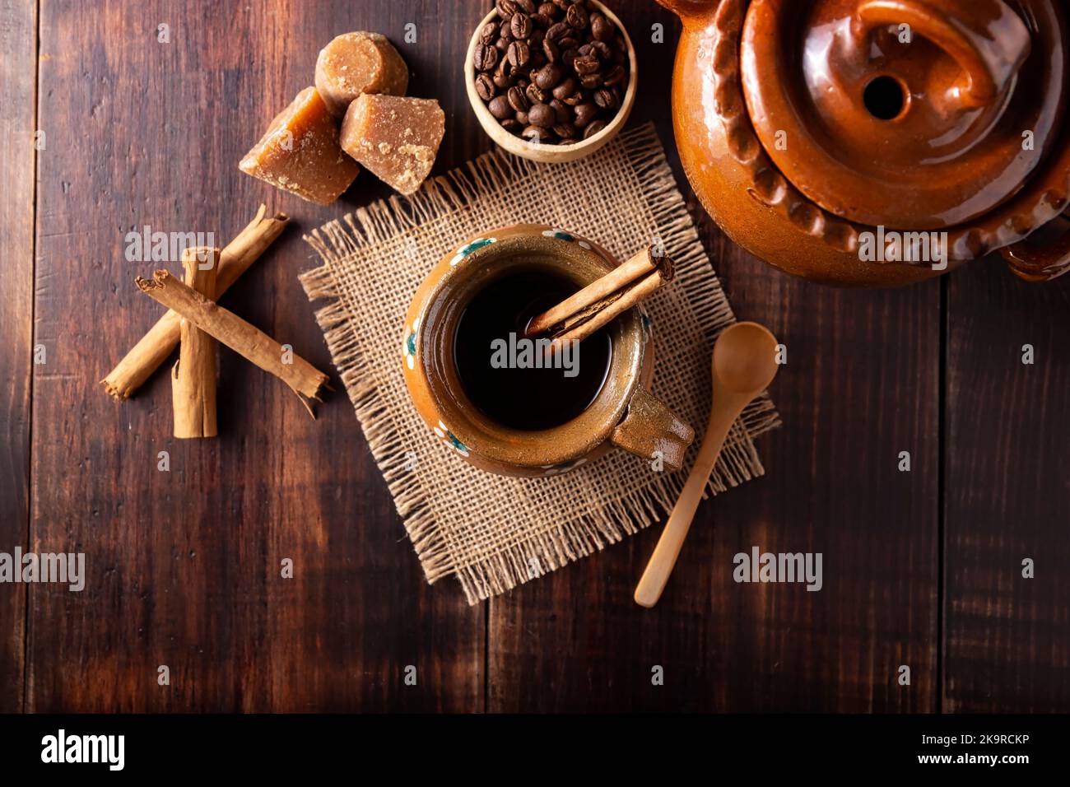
Query: How wide does the clay mug @ (x=564, y=440) measure?
[a] 92 mm [b] 49 mm [c] 174 mm
Result: a
Query: Any idea how wide the burlap cloth square @ (x=420, y=462) is?
[a] 22 mm [b] 90 mm [c] 181 mm [d] 44 mm
Result: c
Query: Quick check: the piloncillo chunk @ (x=303, y=152) wider than 80 mm?
[a] No [b] Yes
Result: a
Query: how long is the wooden spoon @ (x=728, y=402)
[a] 88 mm [b] 127 mm
Result: b
Query: Straight-line distance, the wooden spoon @ (x=728, y=402) to the burlap cloth square @ (x=420, y=462)?
[a] 133 mm [b] 36 mm [c] 86 mm [d] 56 mm
Result: a
Query: How far off is the piloncillo chunk @ (x=303, y=152) from the clay mug @ (x=564, y=440)?
[a] 161 mm [b] 341 mm [c] 720 mm
Result: a
Query: Tell me the distance from the camera to the piloncillo chunk @ (x=303, y=152).
[a] 457 mm [b] 965 mm
Result: a
